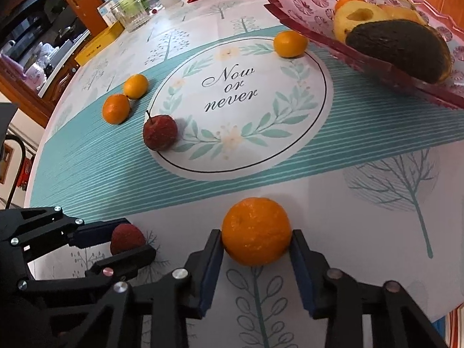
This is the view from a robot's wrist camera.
width check, the tangerine near column 256, row 226 vs 2 cm: is it wider
True or false?

True.

Please report the distance between the lens and the tangerine near column 256, row 226.

10.4 cm.

